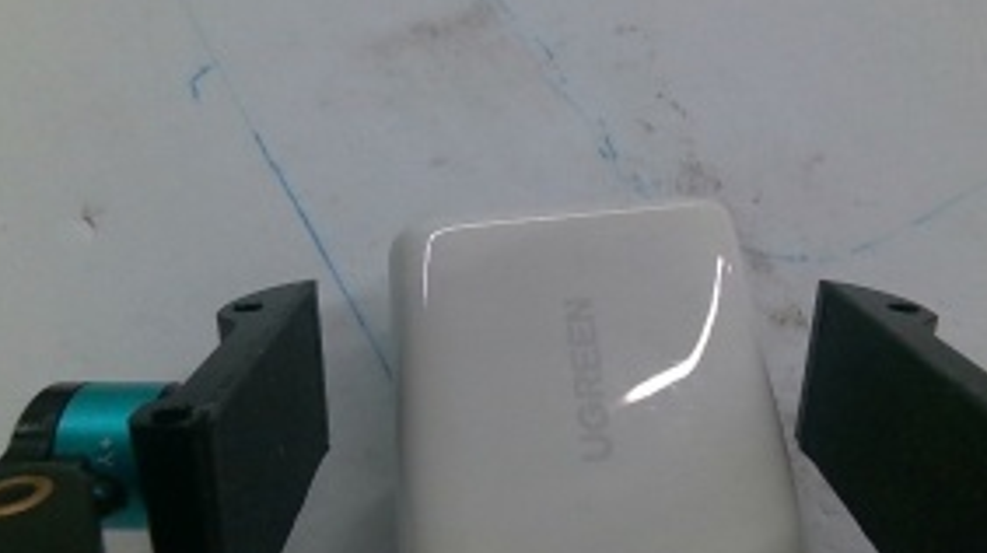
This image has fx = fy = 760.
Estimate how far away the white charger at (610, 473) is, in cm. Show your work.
Physical span ≈ 4.7 cm
Endpoints: (401, 492), (785, 458)
Apparent span = √((785 - 401)² + (492 - 458)²) = 386 px
Distance from the camera = focal length × physical span / apparent span = 760 × 4.7 / 386 = 9.3 cm
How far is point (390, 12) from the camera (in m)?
0.151
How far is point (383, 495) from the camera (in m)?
0.114
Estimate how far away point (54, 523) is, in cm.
6.0
